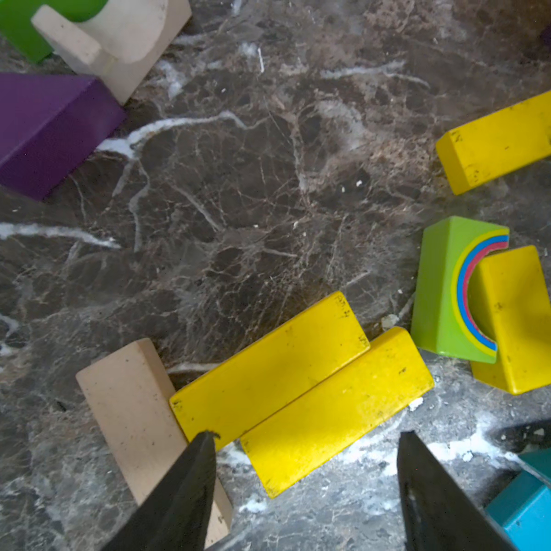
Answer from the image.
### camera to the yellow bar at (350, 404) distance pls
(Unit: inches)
5.6in

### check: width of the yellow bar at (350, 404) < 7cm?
yes

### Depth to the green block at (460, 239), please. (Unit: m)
0.137m

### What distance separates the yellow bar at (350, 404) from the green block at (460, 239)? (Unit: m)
0.085m

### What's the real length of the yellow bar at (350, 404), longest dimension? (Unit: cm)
8.8cm

